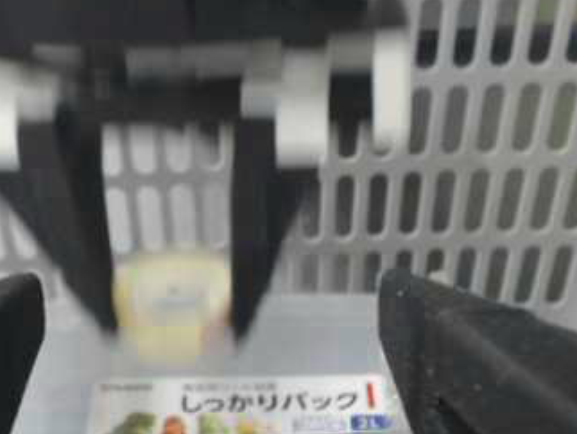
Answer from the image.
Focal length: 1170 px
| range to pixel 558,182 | 46 cm |
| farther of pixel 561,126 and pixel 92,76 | Pixel 561,126 |
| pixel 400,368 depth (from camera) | 15 cm |
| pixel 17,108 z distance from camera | 28 cm |
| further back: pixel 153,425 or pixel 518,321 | Pixel 153,425 |
